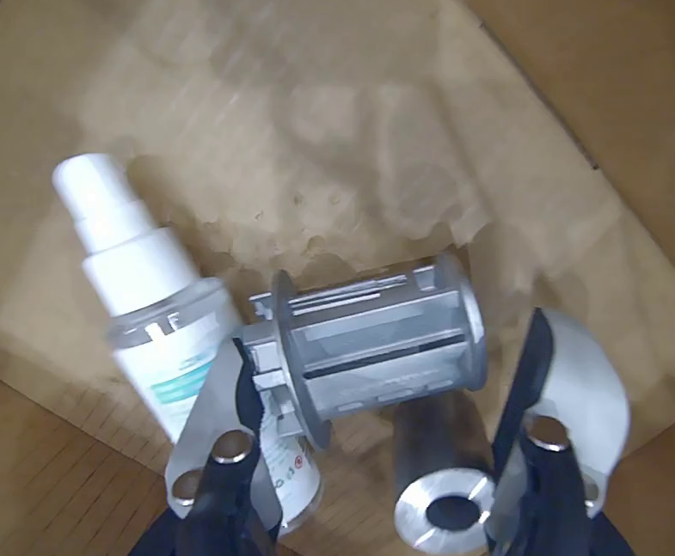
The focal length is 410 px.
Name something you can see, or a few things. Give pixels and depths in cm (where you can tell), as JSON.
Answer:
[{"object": "plain metal cylinder", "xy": [437, 506], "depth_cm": 11.1}, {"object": "clear spray bottle", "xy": [145, 292]}, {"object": "grey metal spool", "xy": [368, 347], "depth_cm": 10.6}]

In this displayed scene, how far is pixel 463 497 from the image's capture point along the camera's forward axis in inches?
4.29

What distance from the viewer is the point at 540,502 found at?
6.4cm

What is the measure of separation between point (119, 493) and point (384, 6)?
0.684 ft

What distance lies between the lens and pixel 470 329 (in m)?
0.101

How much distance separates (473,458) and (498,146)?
0.329ft

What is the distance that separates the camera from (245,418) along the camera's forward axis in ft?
0.326

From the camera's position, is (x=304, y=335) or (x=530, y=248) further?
(x=530, y=248)

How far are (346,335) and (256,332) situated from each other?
24mm

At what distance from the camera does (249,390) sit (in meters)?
0.105

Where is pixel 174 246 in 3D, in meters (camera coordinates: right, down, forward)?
(-0.050, -0.008, 0.135)

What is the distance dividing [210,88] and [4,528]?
0.533 ft

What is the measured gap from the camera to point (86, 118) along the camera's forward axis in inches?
5.92

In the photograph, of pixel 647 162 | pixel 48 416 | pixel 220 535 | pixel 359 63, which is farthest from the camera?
pixel 48 416

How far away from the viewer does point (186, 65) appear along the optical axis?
142 millimetres

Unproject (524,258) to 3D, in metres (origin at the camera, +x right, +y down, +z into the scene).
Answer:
(0.068, -0.006, 0.148)

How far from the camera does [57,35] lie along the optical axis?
0.471ft

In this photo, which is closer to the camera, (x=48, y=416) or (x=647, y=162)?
(x=647, y=162)
